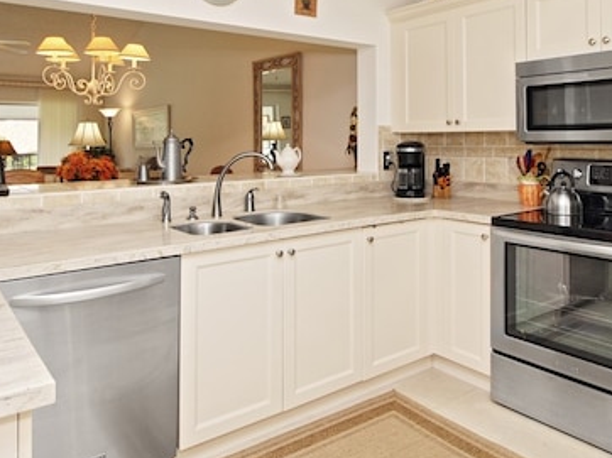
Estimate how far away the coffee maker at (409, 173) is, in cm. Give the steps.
Edges: (411, 140), (409, 198)
Physical span ≈ 36.0 cm
Apparent span = √((411 - 409)² + (198 - 140)²) = 58 px
Focal length ≈ 530 px
Distance = focal length × physical span / apparent span = 530 × 36.0 / 58 = 329.0 cm
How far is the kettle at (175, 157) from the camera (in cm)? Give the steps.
Edges: (174, 134), (164, 182)
Physical span ≈ 26.7 cm
Apparent span = √((174 - 164)² + (182 - 134)²) = 49 px
Distance = focal length × physical span / apparent span = 530 × 26.7 / 49 = 288.8 cm
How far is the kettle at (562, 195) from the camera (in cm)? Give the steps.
Edges: (562, 170), (562, 226)
Physical span ≈ 27.1 cm
Apparent span = 226 - 170 = 56 px
Distance = focal length × physical span / apparent span = 530 × 27.1 / 56 = 256.5 cm
